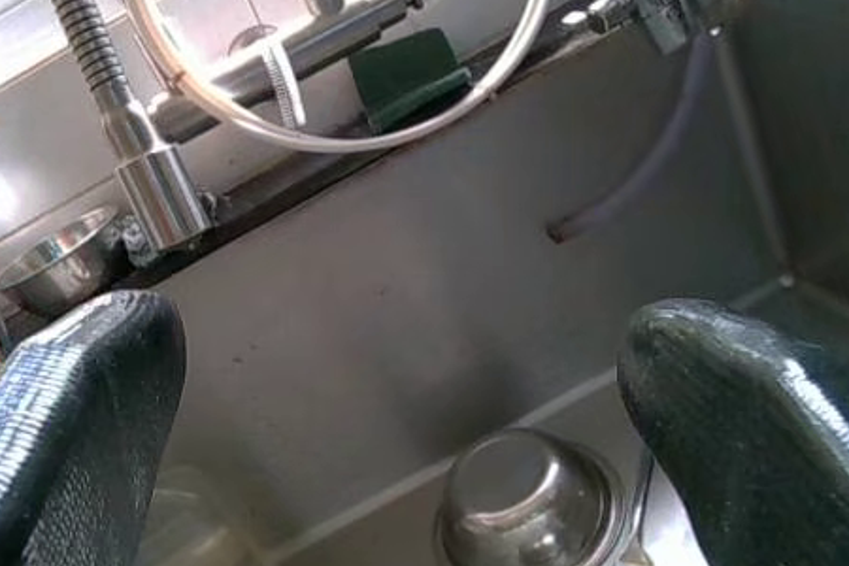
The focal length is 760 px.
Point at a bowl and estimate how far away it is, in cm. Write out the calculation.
Position in the image: (78, 261)
Endpoints: (11, 300), (120, 236)
Apparent size = sqrt((120 - 11)**2 + (300 - 236)**2) = 126 px
Physical size ~ 7.3 cm
Distance = focal length * physical size / apparent size = 760 * 7.3 / 126 = 44.0 cm
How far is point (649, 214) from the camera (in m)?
0.483
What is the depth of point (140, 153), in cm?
25.9
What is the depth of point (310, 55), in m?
0.431
